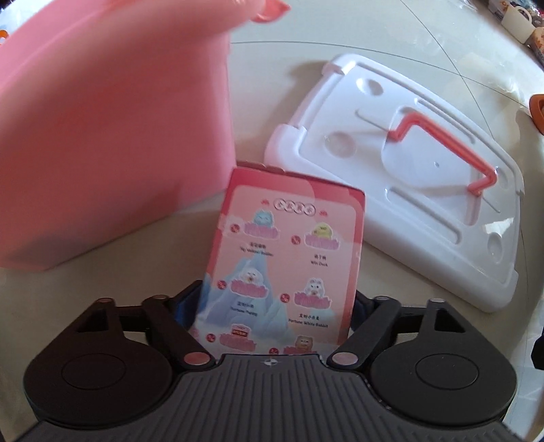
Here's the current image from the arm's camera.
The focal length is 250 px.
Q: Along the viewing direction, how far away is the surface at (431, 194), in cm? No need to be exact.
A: 18cm
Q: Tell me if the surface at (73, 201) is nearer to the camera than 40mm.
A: Nope
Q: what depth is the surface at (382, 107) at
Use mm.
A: 199mm
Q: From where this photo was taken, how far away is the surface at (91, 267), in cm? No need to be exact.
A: 17cm
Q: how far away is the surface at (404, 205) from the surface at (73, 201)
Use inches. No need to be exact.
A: 9in
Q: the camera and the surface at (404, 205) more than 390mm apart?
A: Nope
